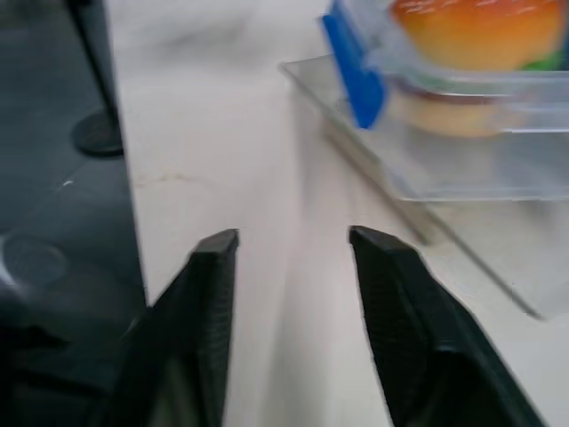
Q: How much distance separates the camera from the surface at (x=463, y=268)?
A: Its depth is about 7.2 inches.
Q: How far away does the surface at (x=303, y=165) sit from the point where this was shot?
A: About 9.9 inches from the camera.
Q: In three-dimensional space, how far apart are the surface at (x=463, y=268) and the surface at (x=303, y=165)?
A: About 4.8 inches.
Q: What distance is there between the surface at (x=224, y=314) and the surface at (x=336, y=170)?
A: Somewhere around 7.2 inches.
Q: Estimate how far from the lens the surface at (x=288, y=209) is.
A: Maybe 8.7 inches.
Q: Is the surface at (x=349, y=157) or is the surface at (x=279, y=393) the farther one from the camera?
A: I'd go with the surface at (x=349, y=157).
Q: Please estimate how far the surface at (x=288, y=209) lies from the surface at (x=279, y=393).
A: Around 4.3 inches, point to point.
